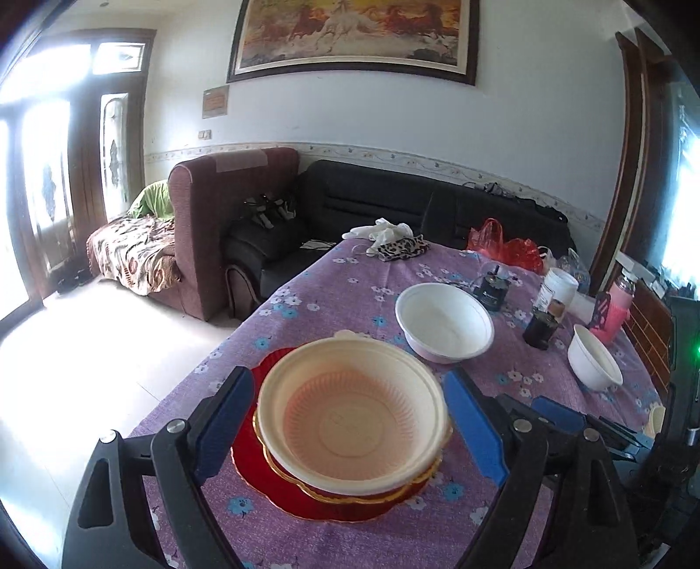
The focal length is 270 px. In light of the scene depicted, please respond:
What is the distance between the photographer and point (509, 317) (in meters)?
0.49

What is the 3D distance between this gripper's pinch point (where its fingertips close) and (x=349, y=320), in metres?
0.29

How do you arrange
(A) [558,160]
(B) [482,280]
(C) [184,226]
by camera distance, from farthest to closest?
(A) [558,160] > (C) [184,226] > (B) [482,280]

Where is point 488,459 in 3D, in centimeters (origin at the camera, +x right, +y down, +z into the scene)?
(4.7, 5.6, 7.0)

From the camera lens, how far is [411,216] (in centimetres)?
152.1

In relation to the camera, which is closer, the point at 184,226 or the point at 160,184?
the point at 184,226

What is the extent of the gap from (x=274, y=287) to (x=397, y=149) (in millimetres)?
1198

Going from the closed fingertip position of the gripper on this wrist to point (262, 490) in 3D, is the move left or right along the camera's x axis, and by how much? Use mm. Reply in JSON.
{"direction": "left", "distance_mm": 66}

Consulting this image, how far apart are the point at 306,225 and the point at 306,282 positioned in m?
1.25

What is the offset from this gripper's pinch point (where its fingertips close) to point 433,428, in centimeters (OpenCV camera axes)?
(6.2, 6.4, 4.5)

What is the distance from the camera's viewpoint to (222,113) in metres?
1.75

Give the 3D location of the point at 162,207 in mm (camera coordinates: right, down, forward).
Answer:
(-1628, -762, 1837)

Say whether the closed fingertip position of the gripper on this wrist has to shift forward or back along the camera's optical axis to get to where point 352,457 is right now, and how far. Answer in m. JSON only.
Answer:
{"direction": "forward", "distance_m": 0.057}

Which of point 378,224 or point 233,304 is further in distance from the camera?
point 233,304

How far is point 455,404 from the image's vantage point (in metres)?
0.10

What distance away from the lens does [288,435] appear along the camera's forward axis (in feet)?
0.64

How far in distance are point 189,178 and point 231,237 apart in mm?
405

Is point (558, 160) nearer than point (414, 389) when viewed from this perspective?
No

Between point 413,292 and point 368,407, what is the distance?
0.763 feet

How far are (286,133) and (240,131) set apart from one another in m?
0.46

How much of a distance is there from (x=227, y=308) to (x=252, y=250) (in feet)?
1.63

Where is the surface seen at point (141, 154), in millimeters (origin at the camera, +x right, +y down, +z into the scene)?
(-2383, -1610, 2056)

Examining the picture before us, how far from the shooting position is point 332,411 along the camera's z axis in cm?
22.1

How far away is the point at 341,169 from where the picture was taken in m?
1.61

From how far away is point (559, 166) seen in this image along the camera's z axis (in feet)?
4.11

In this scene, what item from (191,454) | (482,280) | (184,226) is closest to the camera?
(191,454)

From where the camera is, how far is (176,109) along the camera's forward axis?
180.2 centimetres
